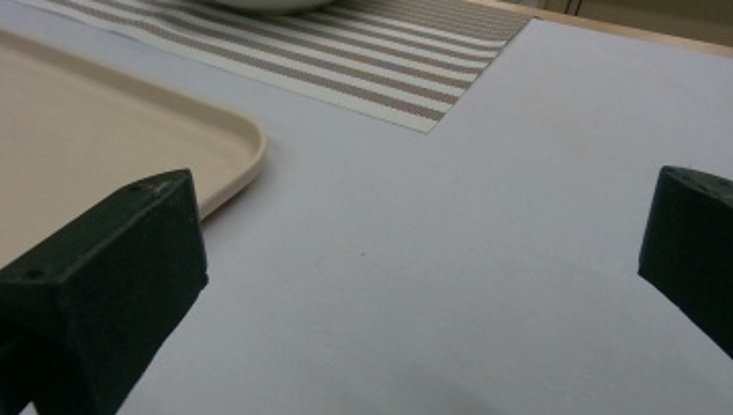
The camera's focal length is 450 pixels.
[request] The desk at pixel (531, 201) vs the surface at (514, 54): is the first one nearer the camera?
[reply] Yes
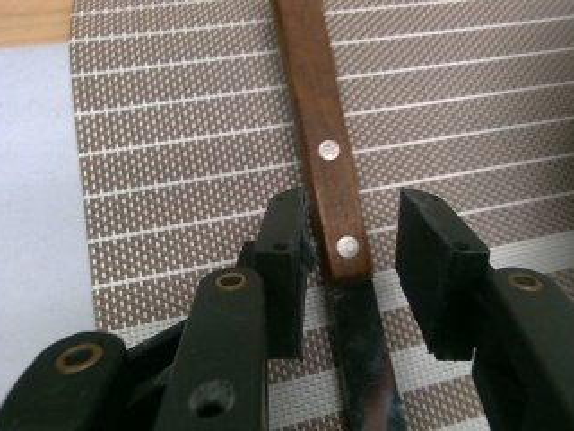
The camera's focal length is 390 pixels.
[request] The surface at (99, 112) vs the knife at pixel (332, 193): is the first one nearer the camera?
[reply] No
